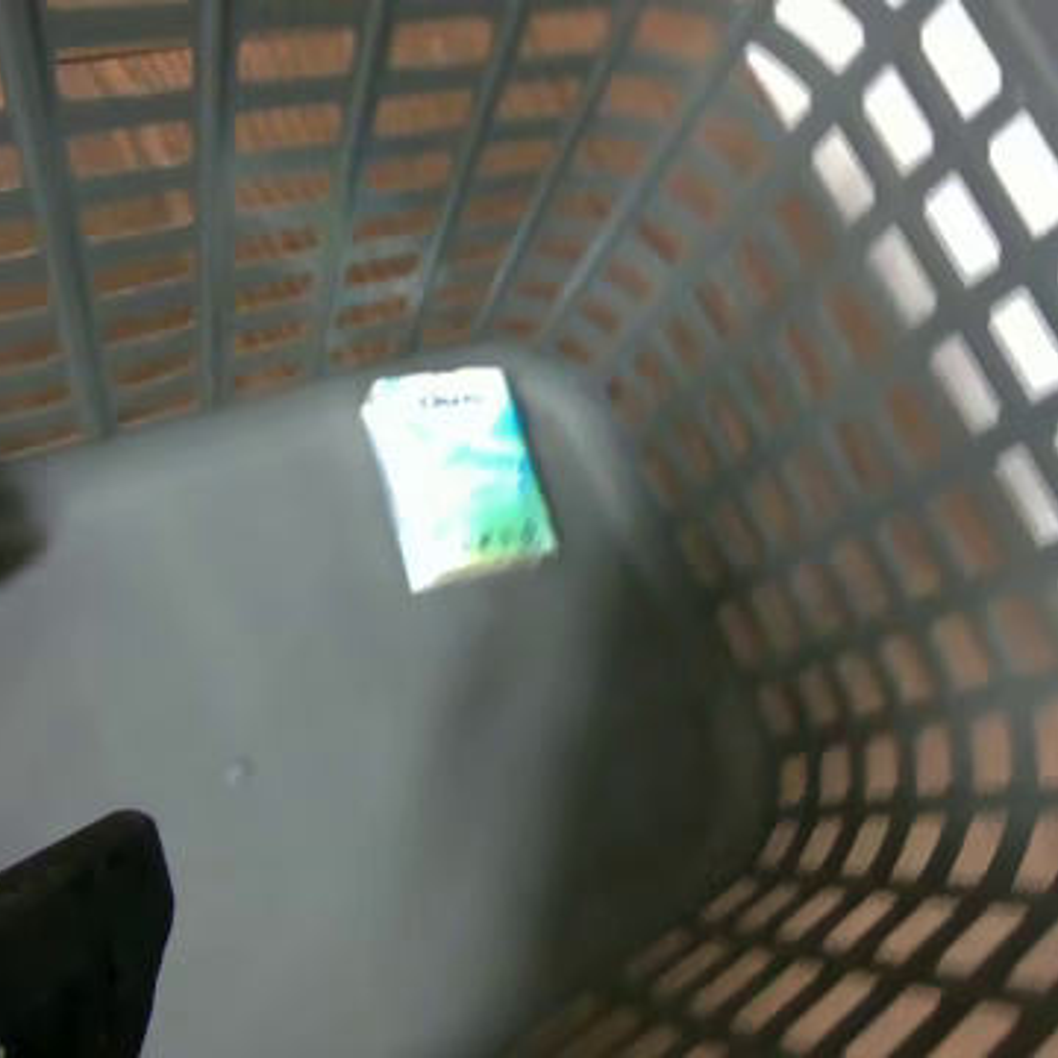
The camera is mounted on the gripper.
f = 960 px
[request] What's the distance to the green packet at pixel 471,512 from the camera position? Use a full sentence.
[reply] In this image, the depth of the green packet at pixel 471,512 is roughly 13.3 inches.
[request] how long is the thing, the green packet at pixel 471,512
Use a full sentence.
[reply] Lengthwise, the green packet at pixel 471,512 comes in at around 3.0 inches.
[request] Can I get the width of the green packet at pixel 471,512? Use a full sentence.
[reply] The green packet at pixel 471,512 measures 2.1 inches across.
